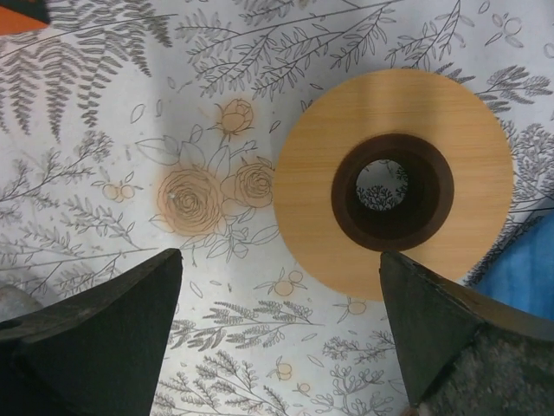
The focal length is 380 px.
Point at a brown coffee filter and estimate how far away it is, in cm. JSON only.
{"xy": [402, 116], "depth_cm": 17.8}
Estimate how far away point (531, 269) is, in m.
0.202
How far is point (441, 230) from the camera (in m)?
0.191
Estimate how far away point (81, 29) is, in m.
0.197
